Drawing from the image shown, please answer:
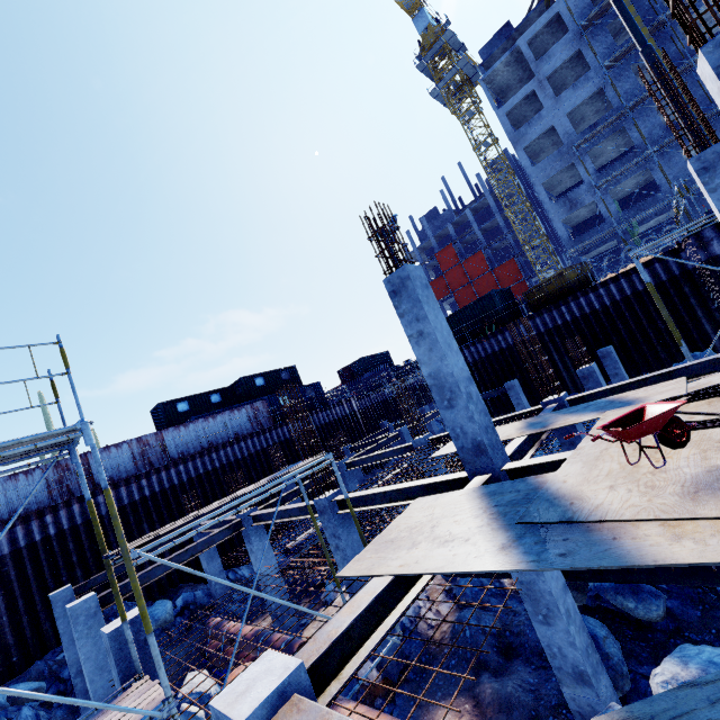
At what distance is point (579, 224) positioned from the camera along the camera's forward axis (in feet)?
129

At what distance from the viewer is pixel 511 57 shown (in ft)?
114

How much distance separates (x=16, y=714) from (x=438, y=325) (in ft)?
59.7

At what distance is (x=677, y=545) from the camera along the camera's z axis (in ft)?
9.18

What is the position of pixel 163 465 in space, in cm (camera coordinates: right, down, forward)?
(-1235, 662, 2264)

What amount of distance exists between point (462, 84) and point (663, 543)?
63.1m

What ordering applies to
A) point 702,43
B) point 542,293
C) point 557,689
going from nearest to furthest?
point 702,43, point 557,689, point 542,293

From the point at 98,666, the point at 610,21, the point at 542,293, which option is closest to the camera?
the point at 98,666

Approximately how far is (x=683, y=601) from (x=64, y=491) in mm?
25242

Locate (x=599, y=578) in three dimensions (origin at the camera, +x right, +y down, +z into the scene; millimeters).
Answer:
(4936, 4518, 7434)

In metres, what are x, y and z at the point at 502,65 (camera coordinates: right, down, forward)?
(13.95, -28.83, 35.28)

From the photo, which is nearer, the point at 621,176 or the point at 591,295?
the point at 591,295

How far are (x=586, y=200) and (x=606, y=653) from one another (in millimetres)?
35625

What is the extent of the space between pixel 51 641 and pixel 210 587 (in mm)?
6693

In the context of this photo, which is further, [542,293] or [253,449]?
[253,449]

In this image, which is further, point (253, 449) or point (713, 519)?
point (253, 449)

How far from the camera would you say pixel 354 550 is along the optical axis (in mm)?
9625

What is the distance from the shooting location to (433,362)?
268 inches

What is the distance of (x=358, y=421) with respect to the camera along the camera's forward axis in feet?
104

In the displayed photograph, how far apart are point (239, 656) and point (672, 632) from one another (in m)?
12.1

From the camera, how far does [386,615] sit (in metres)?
4.10

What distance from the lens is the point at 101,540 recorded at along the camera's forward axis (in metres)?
6.05

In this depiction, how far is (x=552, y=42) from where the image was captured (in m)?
35.0
